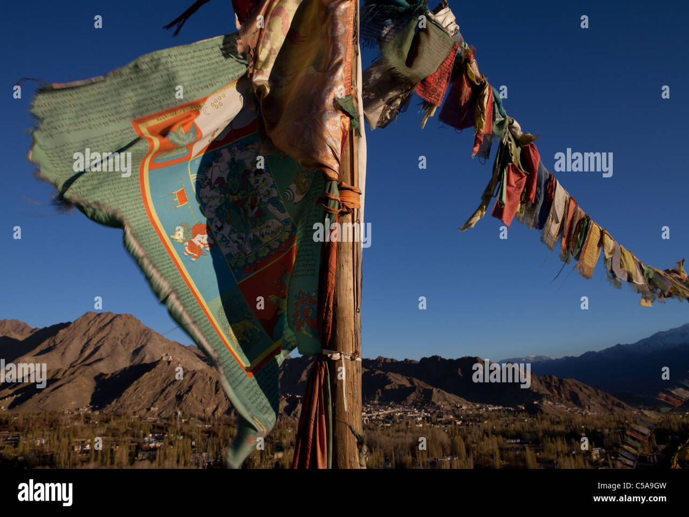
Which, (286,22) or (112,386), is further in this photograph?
(112,386)

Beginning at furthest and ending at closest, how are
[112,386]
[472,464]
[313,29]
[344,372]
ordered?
[112,386]
[472,464]
[313,29]
[344,372]

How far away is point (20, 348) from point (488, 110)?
3715cm

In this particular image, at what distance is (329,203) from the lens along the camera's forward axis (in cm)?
229

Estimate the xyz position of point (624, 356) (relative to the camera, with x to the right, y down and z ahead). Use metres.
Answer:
(42.93, 15.04, 65.50)

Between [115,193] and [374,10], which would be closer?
[115,193]

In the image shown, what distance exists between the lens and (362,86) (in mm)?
2874

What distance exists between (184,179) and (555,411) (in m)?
21.3

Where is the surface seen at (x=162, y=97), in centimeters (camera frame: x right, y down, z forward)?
(-100, -88, 233)

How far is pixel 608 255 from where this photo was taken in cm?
521

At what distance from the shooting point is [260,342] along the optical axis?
2.46 meters

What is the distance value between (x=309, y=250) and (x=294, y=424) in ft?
40.2

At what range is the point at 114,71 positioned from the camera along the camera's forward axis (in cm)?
225

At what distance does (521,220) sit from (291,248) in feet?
9.77

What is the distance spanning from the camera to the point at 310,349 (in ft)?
7.55

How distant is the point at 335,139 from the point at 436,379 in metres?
27.2

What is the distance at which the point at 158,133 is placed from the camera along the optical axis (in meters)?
2.36

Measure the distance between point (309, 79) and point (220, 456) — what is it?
27.7 ft

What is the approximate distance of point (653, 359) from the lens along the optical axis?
185ft

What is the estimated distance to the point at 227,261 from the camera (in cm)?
253

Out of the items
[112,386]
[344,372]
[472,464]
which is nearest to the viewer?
[344,372]

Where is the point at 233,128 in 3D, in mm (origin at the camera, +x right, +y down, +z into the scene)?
(-680, -789, 2596)
